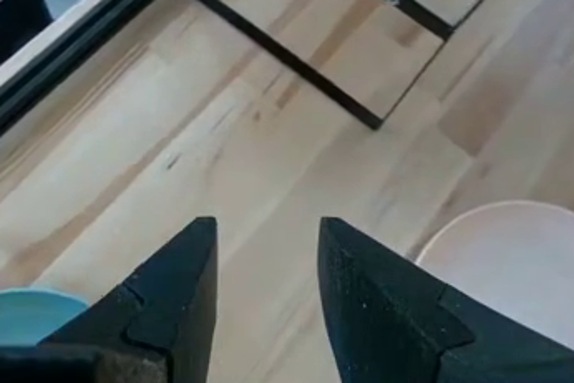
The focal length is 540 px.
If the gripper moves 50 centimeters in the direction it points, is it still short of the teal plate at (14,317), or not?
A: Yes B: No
B
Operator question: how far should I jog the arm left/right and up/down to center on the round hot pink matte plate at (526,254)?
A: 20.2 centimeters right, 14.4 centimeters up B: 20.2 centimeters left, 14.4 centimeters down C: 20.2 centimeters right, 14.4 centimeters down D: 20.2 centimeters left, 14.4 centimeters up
C
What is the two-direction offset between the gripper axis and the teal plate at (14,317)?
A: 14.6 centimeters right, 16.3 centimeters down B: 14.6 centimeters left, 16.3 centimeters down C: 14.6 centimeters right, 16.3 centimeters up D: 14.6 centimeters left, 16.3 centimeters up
B
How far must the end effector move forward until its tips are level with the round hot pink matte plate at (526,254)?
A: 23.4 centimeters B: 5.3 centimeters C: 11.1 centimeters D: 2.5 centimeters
A
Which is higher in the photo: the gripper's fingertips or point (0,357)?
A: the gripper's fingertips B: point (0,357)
A
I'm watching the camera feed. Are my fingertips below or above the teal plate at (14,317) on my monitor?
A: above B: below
A
